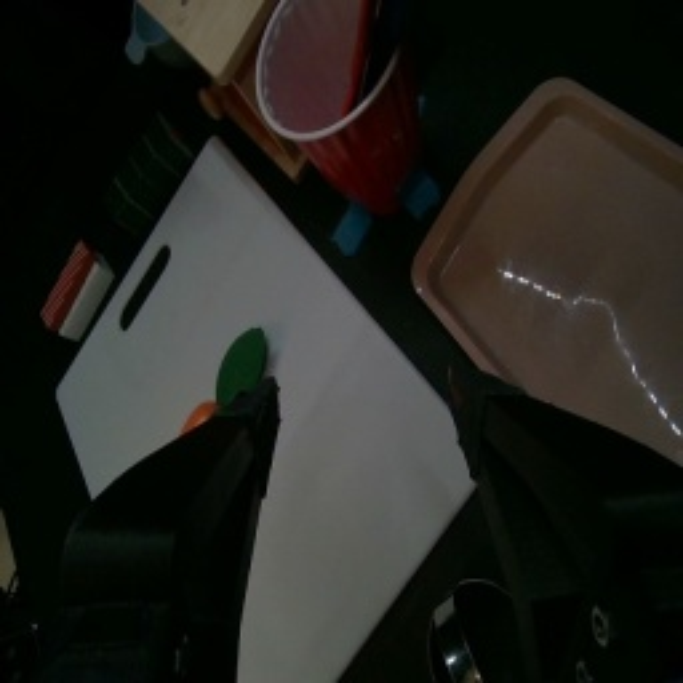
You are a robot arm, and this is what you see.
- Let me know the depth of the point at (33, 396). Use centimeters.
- 47.2 cm
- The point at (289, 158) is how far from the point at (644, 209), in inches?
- 10.3 in
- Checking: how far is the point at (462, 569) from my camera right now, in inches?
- 9.6 in
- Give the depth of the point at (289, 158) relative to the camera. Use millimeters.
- 365 mm
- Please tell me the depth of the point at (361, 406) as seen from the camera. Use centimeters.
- 29.3 cm
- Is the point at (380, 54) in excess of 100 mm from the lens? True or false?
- True
